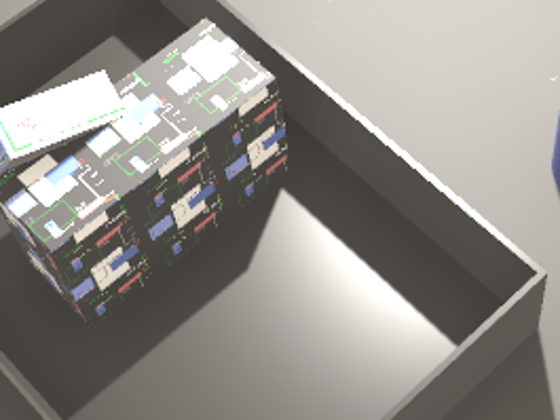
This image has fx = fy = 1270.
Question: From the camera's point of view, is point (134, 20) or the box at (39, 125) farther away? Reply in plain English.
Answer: Point (134, 20) is further away.

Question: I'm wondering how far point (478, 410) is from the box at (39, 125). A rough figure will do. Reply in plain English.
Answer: Approximately 31 centimetres.

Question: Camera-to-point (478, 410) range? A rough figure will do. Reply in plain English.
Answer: About 77 centimetres.

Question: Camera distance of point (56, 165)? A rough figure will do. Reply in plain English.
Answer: About 76 centimetres from the camera.

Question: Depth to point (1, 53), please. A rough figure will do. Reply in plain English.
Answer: 87 centimetres.

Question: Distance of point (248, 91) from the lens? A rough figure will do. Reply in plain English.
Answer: 78 centimetres from the camera.

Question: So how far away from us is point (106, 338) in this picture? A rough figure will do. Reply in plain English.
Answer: The camera is 82 centimetres from point (106, 338).

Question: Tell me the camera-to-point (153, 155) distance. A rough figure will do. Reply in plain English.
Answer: It's roughly 76 centimetres from the lens.

